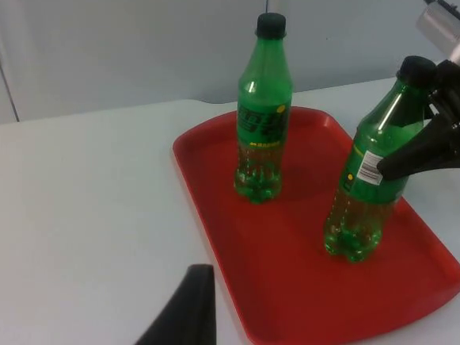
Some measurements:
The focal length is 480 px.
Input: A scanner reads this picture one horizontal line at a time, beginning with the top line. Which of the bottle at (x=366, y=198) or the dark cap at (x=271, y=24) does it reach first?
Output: The dark cap.
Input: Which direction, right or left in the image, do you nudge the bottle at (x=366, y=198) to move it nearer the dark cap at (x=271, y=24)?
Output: Left.
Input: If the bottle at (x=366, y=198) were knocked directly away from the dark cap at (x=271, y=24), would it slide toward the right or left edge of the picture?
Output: Right.
